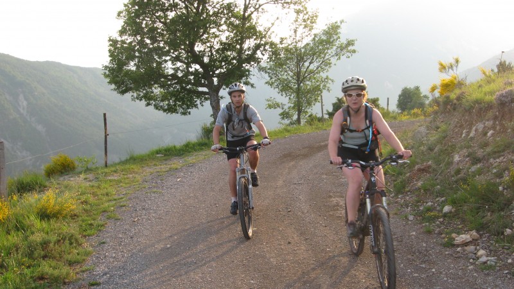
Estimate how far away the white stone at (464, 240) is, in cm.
488.3
